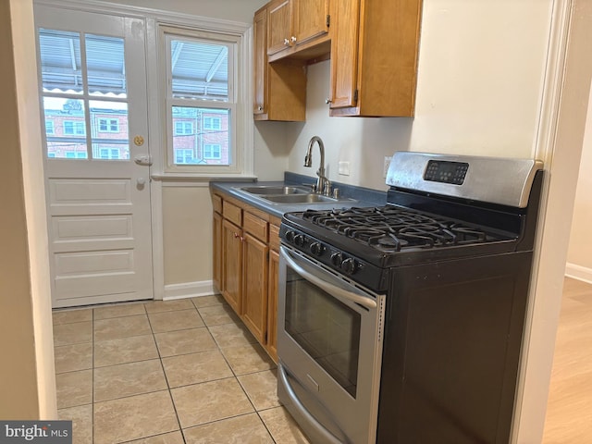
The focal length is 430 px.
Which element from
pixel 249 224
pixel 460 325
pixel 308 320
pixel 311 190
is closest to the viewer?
pixel 460 325

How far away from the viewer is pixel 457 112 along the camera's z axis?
1.86 metres

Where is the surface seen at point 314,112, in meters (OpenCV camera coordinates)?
(0.14, -0.79, 3.12)

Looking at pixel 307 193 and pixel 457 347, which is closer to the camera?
pixel 457 347

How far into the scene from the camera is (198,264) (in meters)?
3.50

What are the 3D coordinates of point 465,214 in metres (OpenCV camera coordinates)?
(0.66, -0.03, 1.69)

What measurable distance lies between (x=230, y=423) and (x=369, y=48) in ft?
5.98

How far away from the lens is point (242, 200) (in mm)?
2635

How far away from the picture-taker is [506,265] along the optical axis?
1486mm

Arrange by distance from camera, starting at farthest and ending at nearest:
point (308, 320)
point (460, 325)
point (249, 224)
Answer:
point (249, 224), point (308, 320), point (460, 325)

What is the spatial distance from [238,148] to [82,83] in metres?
1.18

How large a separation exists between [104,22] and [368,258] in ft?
8.78

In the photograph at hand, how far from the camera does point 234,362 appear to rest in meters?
2.49

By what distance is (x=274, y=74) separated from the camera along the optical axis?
3.10m

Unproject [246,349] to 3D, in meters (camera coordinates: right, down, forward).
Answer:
(-0.30, 0.78, 2.65)

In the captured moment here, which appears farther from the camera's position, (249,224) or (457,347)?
(249,224)

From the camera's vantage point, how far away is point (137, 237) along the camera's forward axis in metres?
3.29

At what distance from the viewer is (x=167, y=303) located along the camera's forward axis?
3.34 m

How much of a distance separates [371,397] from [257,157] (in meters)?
2.49

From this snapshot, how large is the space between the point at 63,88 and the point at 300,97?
1627mm

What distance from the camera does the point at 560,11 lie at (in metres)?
1.41

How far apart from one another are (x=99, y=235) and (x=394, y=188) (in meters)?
2.23

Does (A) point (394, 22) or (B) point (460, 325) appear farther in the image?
(A) point (394, 22)
